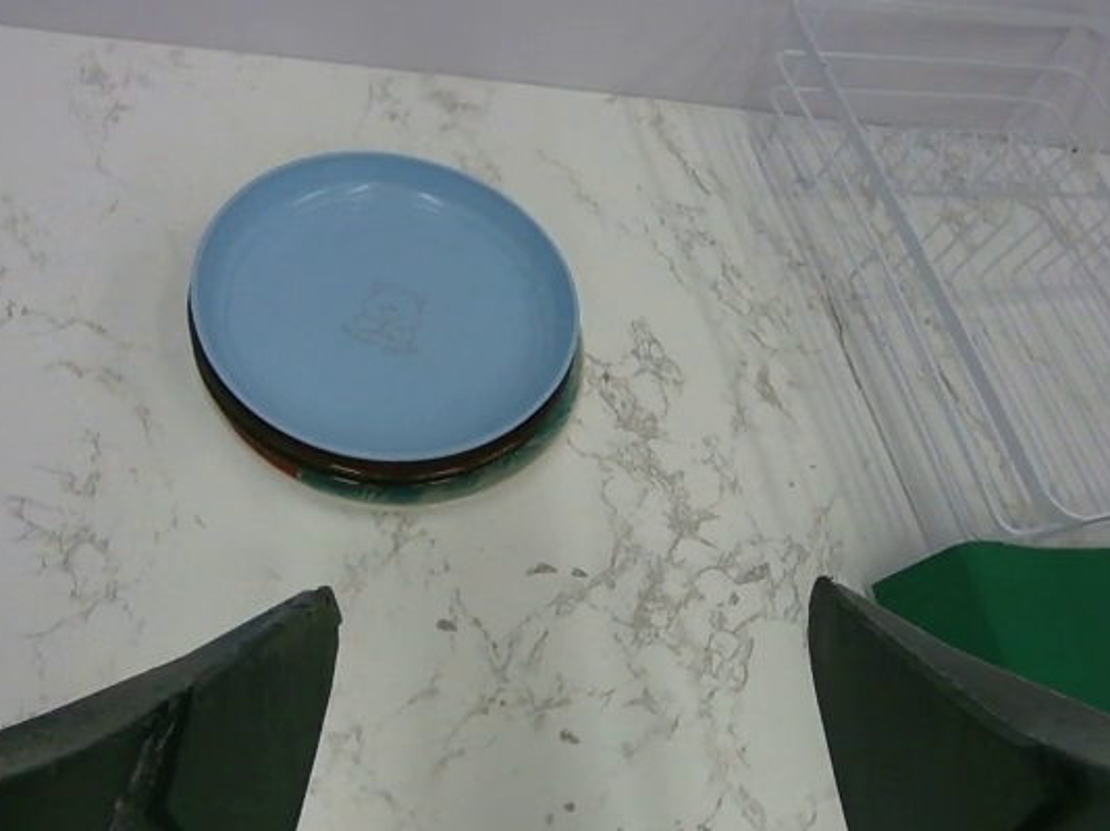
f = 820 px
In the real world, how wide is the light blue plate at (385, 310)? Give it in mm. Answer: 203 mm wide.
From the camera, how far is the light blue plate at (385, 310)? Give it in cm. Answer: Its depth is about 44.9 cm.
